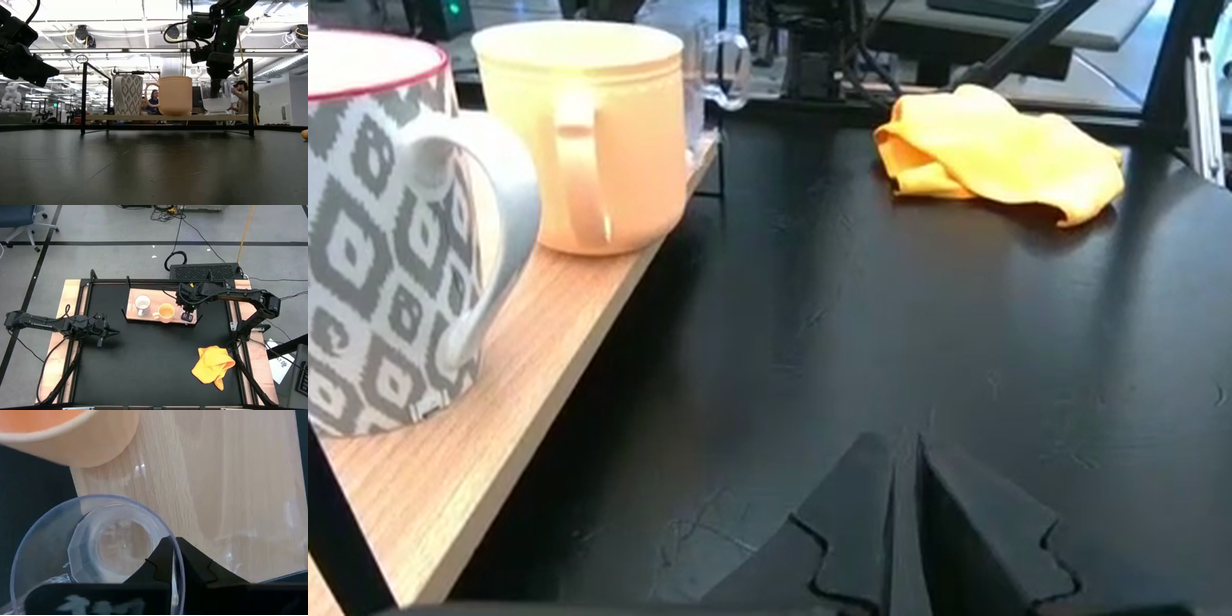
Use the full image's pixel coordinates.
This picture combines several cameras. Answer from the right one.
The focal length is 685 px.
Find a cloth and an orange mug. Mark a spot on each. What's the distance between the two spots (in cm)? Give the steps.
Cloth: at (992, 151), depth ≈ 55.3 cm
Orange mug: at (585, 136), depth ≈ 25.4 cm
Offset in the image plane ≈ 23.3 cm
Depth offset = 55.3 - 25.4 = 29.9 cm
Distance = sqrt(offset in the image plane^2 + depth offset^2) = sqrt(23.3^2 + 29.9^2) = 37.9 cm
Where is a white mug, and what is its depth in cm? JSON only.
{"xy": [308, 230], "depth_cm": 14.4}
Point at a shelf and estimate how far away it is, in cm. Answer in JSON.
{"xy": [413, 513], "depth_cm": 16.0}
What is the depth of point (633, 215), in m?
0.296
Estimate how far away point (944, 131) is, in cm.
56.2
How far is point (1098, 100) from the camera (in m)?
0.840
